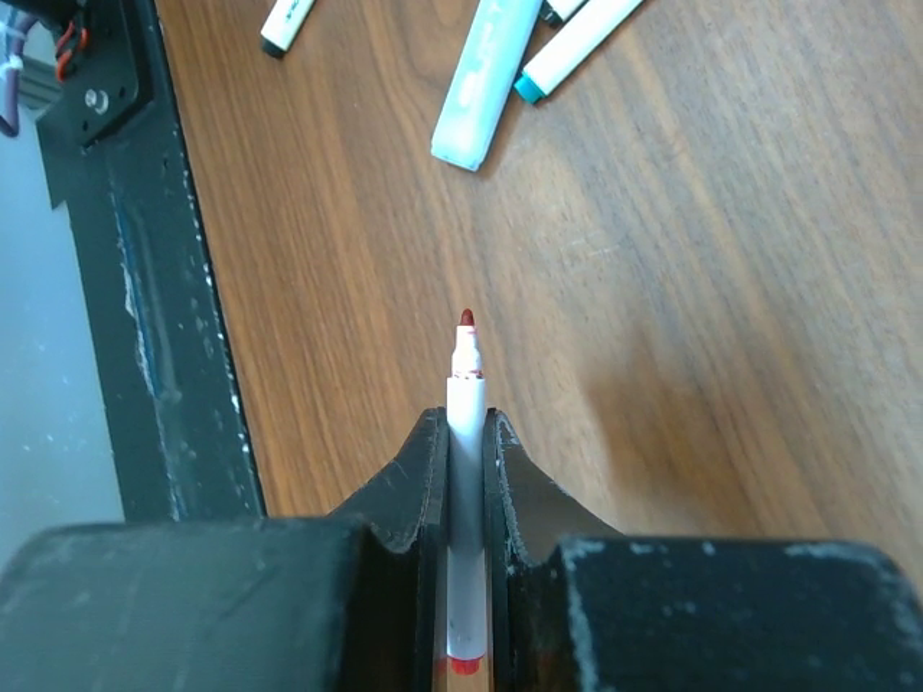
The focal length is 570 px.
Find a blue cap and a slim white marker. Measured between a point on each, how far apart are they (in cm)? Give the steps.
Blue cap: at (530, 92), depth ~ 21.1 cm
Slim white marker: at (568, 54), depth ~ 20.3 cm
Difference in the image plane ~ 1.7 cm
Depth difference = 21.1 - 20.3 = 0.8 cm
Distance = sqrt(difference in the image plane**2 + depth difference**2) = sqrt(1.7**2 + 0.8**2) = 1.9 cm
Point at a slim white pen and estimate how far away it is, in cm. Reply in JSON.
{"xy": [466, 388], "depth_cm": 12.5}
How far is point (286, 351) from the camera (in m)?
0.280
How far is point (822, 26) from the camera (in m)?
0.172
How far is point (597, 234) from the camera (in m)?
0.206
